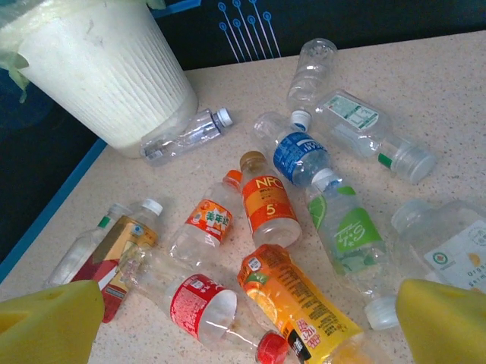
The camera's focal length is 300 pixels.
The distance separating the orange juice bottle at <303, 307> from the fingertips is 19.9 cm.
